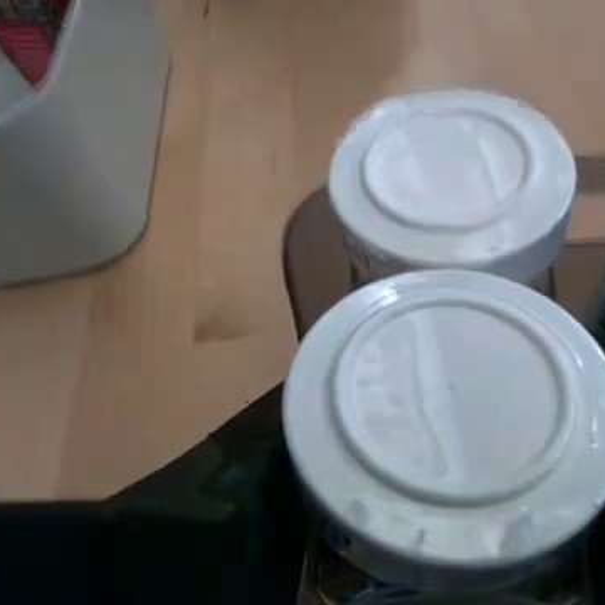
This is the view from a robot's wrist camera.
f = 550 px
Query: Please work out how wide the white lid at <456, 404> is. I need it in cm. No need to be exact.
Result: 4 cm
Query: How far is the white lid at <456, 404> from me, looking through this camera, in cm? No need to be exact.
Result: 7 cm
